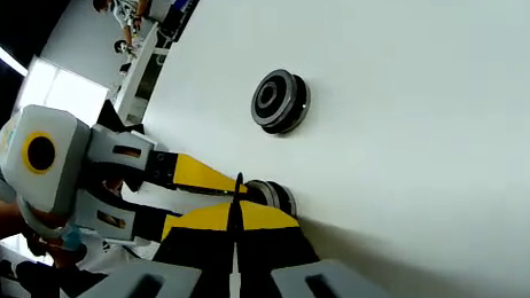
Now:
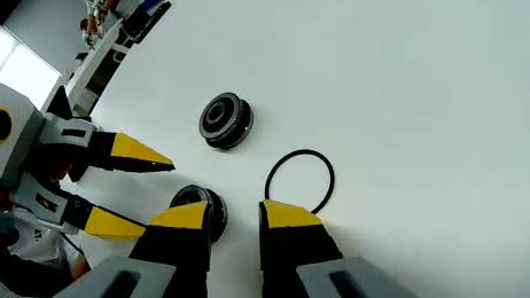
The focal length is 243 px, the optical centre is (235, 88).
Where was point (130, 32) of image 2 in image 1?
[168, 33]
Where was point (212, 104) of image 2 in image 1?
[262, 86]
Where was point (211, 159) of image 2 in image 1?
[272, 148]
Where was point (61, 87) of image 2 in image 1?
[107, 101]
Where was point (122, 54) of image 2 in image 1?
[163, 56]
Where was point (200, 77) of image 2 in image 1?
[244, 60]
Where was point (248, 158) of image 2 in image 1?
[312, 139]
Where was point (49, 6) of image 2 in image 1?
[82, 27]
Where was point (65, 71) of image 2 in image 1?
[112, 85]
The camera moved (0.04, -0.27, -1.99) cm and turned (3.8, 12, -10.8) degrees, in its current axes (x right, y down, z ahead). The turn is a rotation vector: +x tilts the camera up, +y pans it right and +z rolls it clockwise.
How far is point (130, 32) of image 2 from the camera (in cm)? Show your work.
Same point in image 1: (168, 33)
Lens distortion: too large to triangulate
Depth by eye ≈ 211.2 cm
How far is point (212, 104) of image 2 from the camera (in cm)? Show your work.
Same point in image 1: (262, 86)
Lens distortion: small
Without the rotation = (262, 86) rotated by (-3.8, -12, 10.8) degrees = (210, 102)
Shift in x = 210 - 212 = -2 px, too small to triangulate
Depth by eye ≈ 19.5 cm
